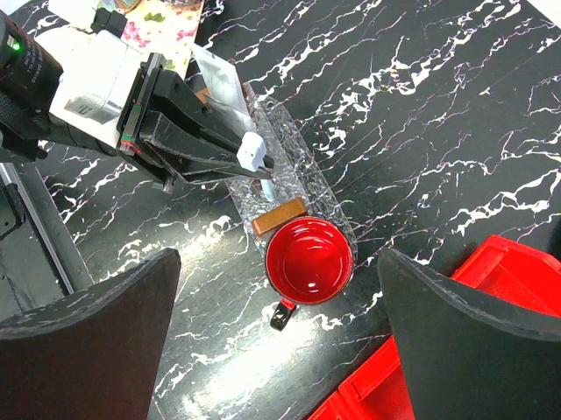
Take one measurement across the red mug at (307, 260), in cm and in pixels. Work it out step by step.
Physical size ~ 8.7 cm
Opposite edges: (271, 284), (345, 237)
Size in the image = sqrt((345 - 271)**2 + (284 - 237)**2) = 88 px
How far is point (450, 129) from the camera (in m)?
0.439
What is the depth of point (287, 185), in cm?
38.2
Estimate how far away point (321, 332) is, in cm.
40.9
